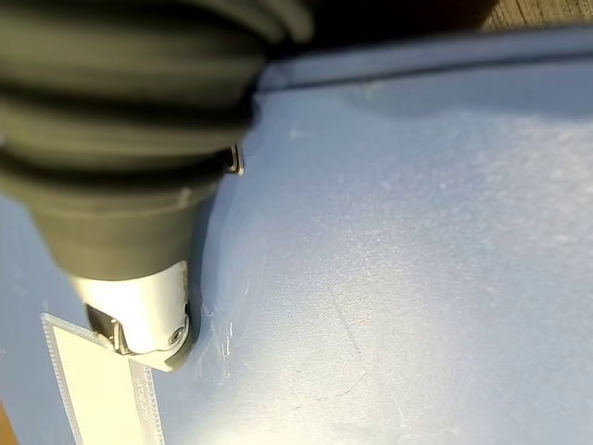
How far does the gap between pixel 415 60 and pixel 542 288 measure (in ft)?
0.236

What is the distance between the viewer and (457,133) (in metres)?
0.084

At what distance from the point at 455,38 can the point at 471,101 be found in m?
0.016

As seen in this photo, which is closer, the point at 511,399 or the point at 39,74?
the point at 39,74

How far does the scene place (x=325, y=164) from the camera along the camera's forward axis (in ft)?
0.315

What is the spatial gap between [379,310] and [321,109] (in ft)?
0.222

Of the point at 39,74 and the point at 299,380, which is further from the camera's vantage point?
the point at 299,380

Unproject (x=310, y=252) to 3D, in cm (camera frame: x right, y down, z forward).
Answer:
(1.0, 0.6, 10.2)

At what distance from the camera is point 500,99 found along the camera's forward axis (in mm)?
77

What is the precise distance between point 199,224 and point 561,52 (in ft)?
0.398

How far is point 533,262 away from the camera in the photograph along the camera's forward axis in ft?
0.267

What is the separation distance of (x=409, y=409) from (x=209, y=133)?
116 mm

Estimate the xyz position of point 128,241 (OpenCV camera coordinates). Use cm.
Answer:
(-5.3, 0.2, 10.2)

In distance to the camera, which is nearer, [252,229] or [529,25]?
[529,25]

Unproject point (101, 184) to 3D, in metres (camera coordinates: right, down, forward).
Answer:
(-0.053, -0.015, 0.086)

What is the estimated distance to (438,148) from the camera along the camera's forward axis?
0.282ft

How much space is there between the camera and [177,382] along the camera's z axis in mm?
159

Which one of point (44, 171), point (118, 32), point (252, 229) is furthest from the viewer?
point (252, 229)

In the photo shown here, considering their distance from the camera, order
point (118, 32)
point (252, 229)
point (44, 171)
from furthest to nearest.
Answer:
point (252, 229) > point (44, 171) > point (118, 32)

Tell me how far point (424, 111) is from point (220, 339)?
0.121 metres

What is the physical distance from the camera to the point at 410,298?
0.309 ft

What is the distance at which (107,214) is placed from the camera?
0.092 m

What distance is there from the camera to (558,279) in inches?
3.15
